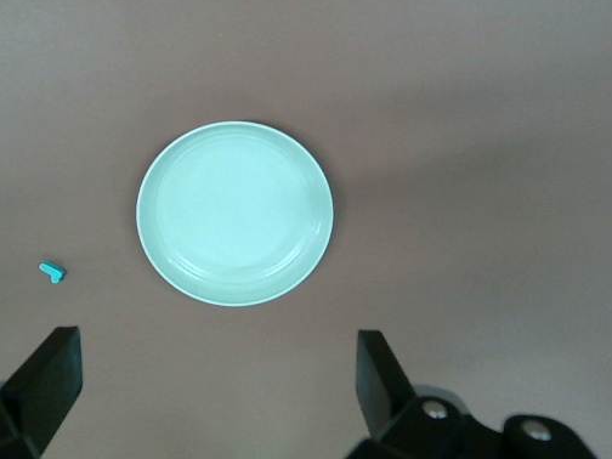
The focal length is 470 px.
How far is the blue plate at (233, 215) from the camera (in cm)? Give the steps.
Physical span ≈ 19.7 cm
Edges: (137, 213), (332, 213)
Span in the image = 332 - 137 = 195 px
Distance from the camera = focal length × physical span / span in the image = 470 × 19.7 / 195 = 47.5 cm
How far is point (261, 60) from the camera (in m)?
0.46
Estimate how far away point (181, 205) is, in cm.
49.1
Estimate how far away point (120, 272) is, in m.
0.51
